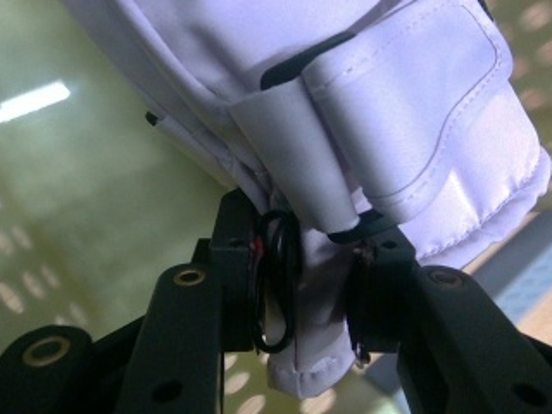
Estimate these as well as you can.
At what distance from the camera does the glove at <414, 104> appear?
7 cm.
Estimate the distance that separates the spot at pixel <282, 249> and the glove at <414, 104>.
4 cm.
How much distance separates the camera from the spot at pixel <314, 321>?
9 cm.
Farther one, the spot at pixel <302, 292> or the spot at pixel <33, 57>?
The spot at pixel <33, 57>.
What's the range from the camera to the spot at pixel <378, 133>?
7 cm.
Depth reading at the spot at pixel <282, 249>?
8 cm.
